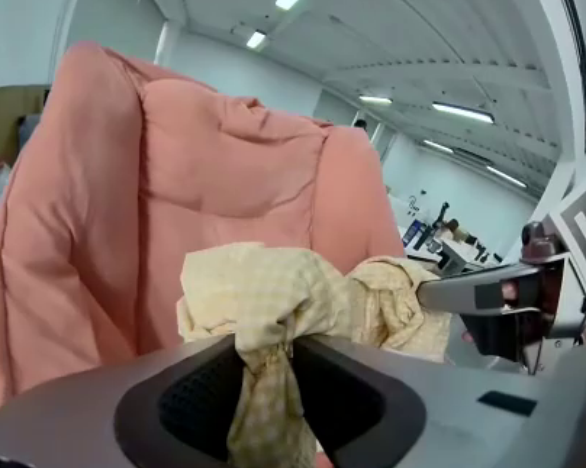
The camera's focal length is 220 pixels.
Q: In this picture, how far from the camera is the spot at pixel [377, 144] (feet)?
A: ~17.0 ft
Q: Who's closer to the camera, the spot at pixel [295, 232] or the spot at pixel [289, 384]?
A: the spot at pixel [289, 384]
Q: Quick one: depth of the spot at pixel [222, 63] (feet)?
A: ~13.4 ft
Q: Which would the camera see as farther away: the spot at pixel [308, 271] or the spot at pixel [315, 93]?
A: the spot at pixel [315, 93]
Q: please estimate depth for the spot at pixel [376, 83]
In feet, please.
A: ~13.8 ft
